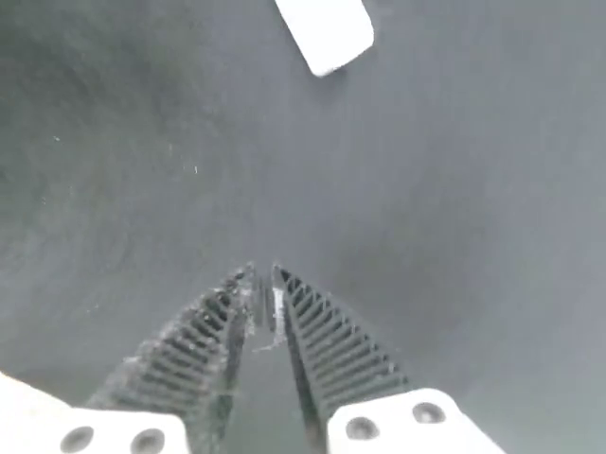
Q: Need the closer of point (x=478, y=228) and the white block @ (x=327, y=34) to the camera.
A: The white block @ (x=327, y=34)
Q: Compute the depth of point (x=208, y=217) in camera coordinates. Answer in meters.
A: 0.209 meters
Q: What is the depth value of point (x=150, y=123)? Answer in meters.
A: 0.191 meters
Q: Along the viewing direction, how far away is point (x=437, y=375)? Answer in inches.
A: 11.0 inches
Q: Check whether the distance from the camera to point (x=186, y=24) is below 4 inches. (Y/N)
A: N
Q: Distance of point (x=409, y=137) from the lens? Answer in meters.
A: 0.230 meters
